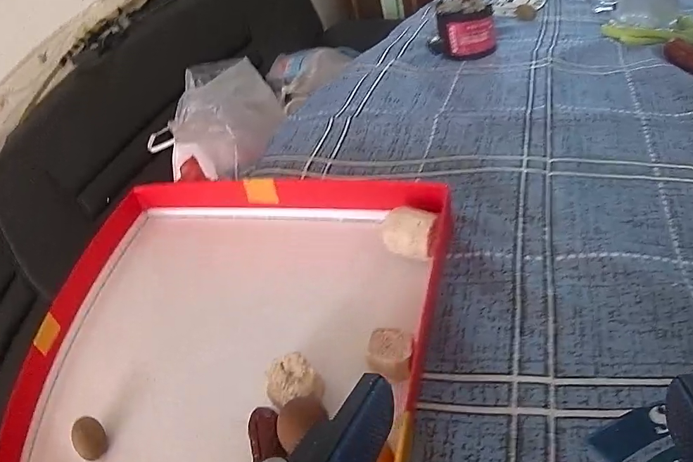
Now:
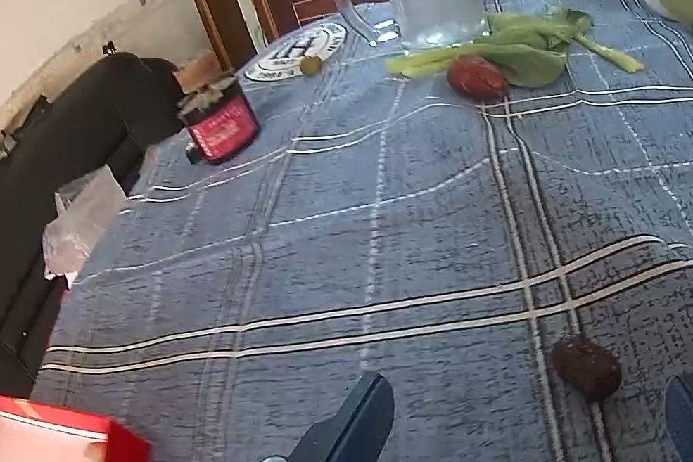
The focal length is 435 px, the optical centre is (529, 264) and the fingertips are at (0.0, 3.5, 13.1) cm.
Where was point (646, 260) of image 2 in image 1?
out of view
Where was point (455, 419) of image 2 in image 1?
out of view
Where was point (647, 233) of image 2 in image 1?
out of view
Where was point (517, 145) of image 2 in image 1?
out of view
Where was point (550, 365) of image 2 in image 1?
out of view
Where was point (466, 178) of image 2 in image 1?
out of view
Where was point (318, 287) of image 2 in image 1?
[611, 147]
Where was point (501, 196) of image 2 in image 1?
out of view
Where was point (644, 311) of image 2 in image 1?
out of view
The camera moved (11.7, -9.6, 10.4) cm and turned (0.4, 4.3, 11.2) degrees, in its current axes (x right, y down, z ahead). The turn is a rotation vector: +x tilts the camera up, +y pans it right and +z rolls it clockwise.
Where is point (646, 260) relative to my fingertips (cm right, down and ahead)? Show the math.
Match in image 1: out of view, so can't triangulate
Depth ≈ 15.8 cm
Right of the camera ≈ 4.4 cm
Down from the camera ≈ -0.1 cm
From the fingertips = (right, down, depth) - fingertips = (4.4, -0.1, 15.8) - (0.0, 3.5, 13.1) = (4.4, -3.6, 2.7) cm
Between the fingers? no
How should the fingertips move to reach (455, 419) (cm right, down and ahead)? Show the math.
Match in image 1: out of view, so can't triangulate
Depth ≈ 14.2 cm
Right of the camera ≈ -2.6 cm
Down from the camera ≈ 5.4 cm
From the fingertips = (right, down, depth) - fingertips = (-2.6, 5.4, 14.2) - (0.0, 3.5, 13.1) = (-2.6, 1.9, 1.1) cm
Between the fingers? no
